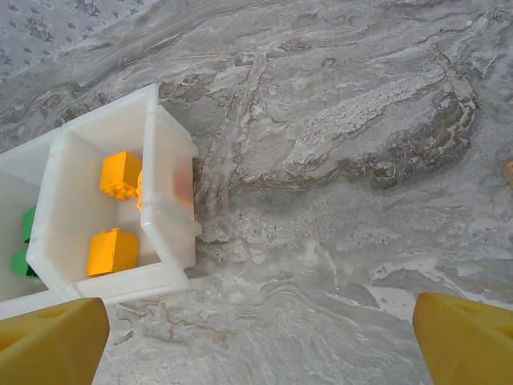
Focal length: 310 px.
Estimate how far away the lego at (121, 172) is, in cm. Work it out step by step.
True size ≈ 5.2 cm
Edges: (116, 199), (125, 152)
Size in the image = √((125 − 116)² + (199 − 152)²) = 48 px
Depth = focal length × true size ÷ size in the image = 310 × 5.2 ÷ 48 = 33.6 cm
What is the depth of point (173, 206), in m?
0.257
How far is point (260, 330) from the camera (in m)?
0.242
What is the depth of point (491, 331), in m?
0.066
